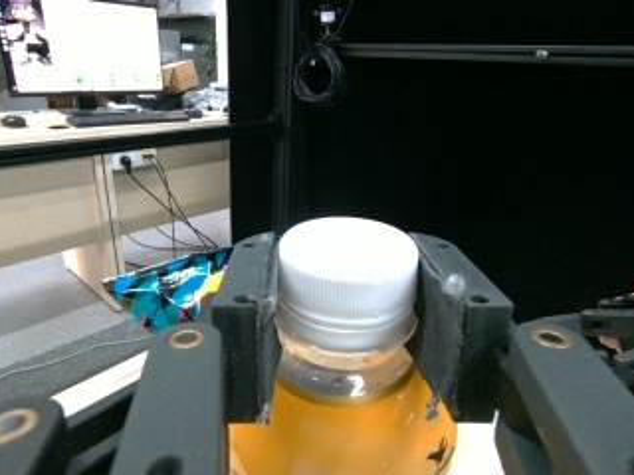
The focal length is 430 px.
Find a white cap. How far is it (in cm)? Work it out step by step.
Pixel: (345, 256)
Edges: (279, 282), (414, 287)
Size in pixels = √((414 − 279)² + (287 − 282)²) = 135 px
True size ≈ 2.7 cm
Distance = focal length × true size ÷ size in pixels = 430 × 2.7 ÷ 135 = 8.6 cm
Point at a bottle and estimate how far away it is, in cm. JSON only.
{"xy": [357, 422], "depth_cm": 8.0}
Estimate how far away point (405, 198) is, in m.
1.316
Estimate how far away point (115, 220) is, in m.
1.599
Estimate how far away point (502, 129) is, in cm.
109.9
